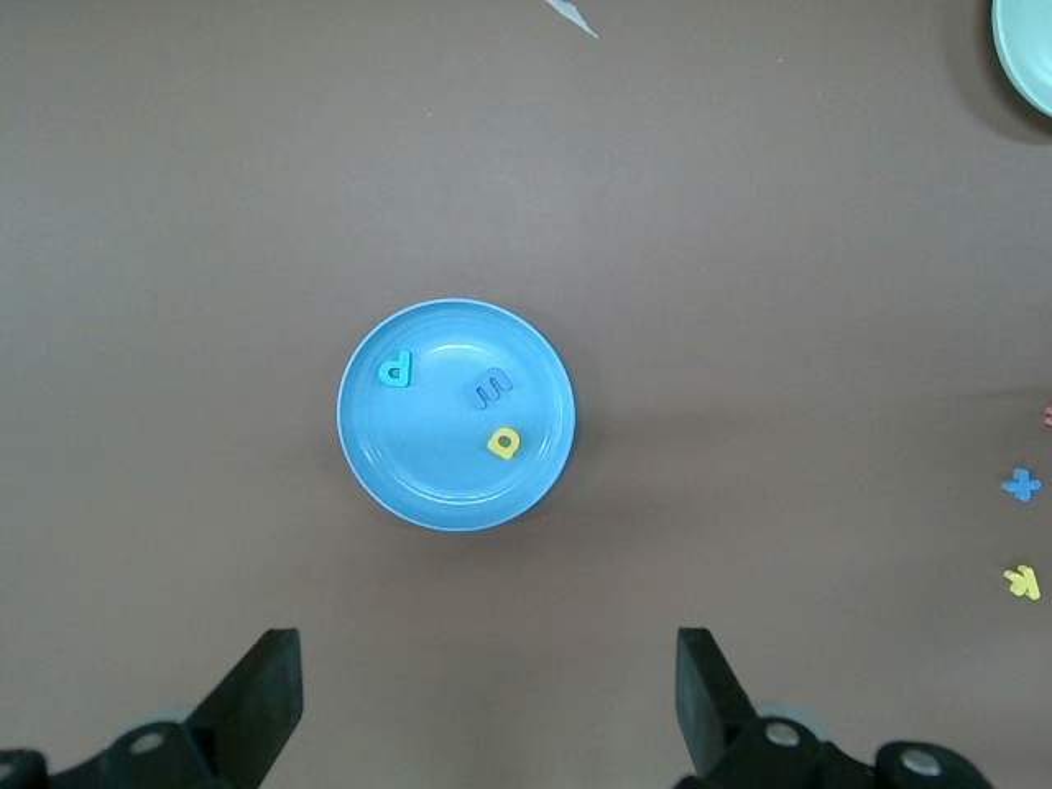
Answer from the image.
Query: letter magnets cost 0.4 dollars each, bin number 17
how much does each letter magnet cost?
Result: 0.4 dollars
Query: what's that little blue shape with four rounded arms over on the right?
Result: a plus sign
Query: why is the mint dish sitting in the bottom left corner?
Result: it's actually in the top right corner, partly out of view.
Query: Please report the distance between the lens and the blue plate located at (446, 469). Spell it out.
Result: five hundred fifty-seven millimetres
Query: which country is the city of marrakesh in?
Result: marrakesh is in morocco.
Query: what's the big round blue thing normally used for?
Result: serving food
